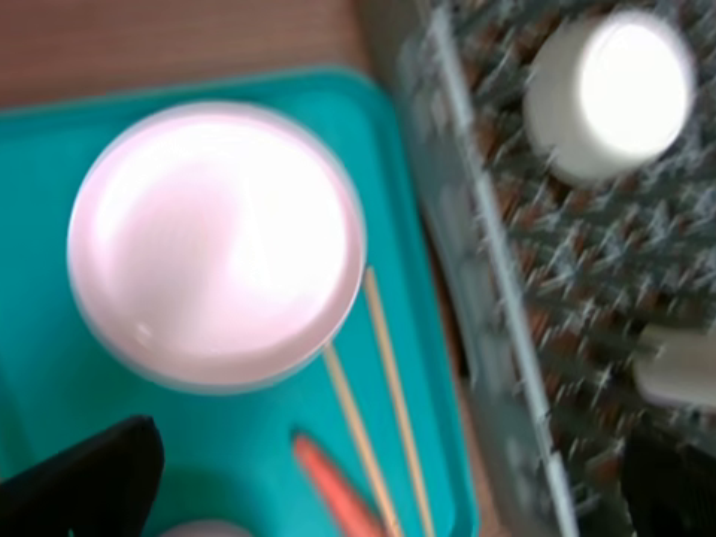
Which way should the bowl located at (218, 228) slide to reach the nearer side edge of the photo, left or right? Format: JSON Answer: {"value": "left"}
A card covers exactly one half of the image, left or right. Which half must it be if the part of the teal tray located at (2, 163) is hidden? Format: JSON Answer: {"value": "left"}
